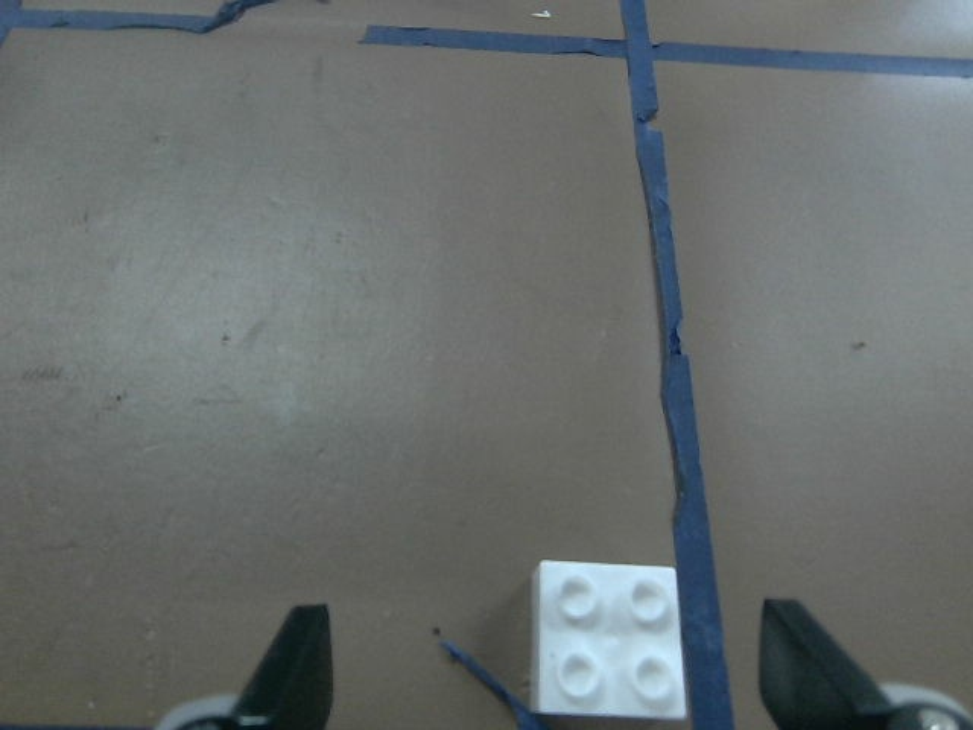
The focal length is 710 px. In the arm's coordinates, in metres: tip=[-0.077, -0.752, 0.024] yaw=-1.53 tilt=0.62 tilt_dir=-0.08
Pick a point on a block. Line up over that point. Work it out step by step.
Block: at (605, 619)
Going straight down, the gripper lands at: (541, 619)
Error right in the image ≈ 0.014 m
Error up in the image ≈ -0.001 m
Image right, in the arm's axes = (cos(yaw), sin(yaw)) = (cos(-1.53), sin(-1.53)) = (0.041, -0.999)
Image up, in the arm's axes = (-sin(yaw), cos(yaw)) = (0.999, 0.041)
Move = error right × image right + error up × image up = 0.014 × (0.041, -0.999) + (-0.001) × (0.999, 0.041) = (0.000, -0.014) m
Goal = tip + move = (-0.077, -0.752) + (0.000, -0.014) = (-0.077, -0.766) m
Distance to move = √(0.000² + (-0.014)²) = 0.014 m
Lined up before moving (within 0.02 m)? 0.014 < 0.02, so yes
